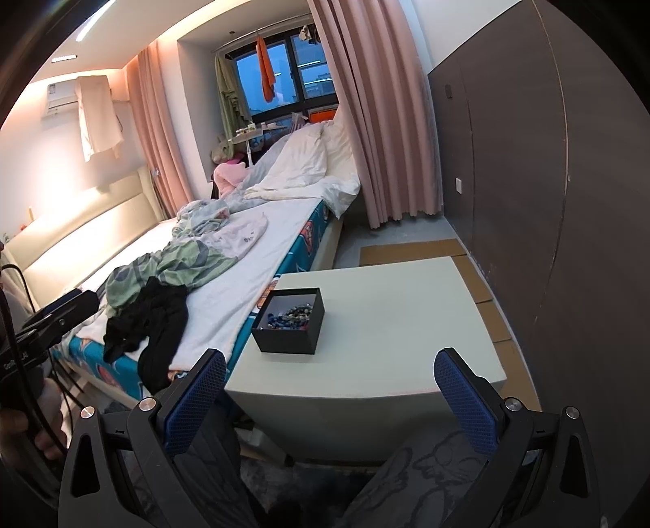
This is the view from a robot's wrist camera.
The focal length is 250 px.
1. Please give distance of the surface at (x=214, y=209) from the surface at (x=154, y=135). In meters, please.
1.495
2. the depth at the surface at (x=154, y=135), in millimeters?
1684
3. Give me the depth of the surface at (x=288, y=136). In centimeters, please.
191.9
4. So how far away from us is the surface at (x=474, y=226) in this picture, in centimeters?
122.0
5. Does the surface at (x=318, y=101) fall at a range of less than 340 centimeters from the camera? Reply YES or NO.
YES
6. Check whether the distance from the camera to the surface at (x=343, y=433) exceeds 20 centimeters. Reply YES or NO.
YES
